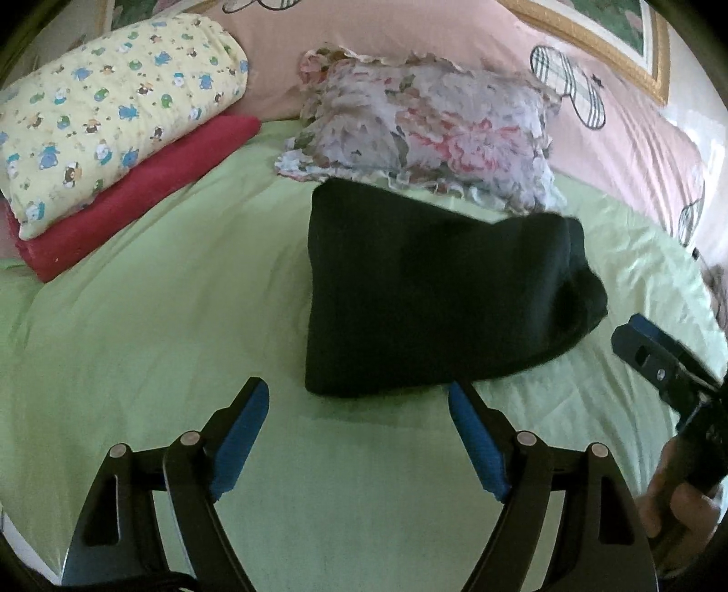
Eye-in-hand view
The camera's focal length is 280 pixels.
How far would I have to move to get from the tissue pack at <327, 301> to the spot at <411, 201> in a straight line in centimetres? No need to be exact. No tissue pack visible
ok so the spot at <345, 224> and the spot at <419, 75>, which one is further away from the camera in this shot The spot at <419, 75>
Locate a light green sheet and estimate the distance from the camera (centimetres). <136, 318>, 18 centimetres
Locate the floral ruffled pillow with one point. <422, 132>
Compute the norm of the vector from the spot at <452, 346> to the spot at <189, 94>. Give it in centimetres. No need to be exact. Approx. 52 centimetres
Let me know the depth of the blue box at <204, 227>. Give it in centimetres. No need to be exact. Not in the image
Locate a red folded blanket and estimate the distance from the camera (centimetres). <150, 186>, 28 centimetres
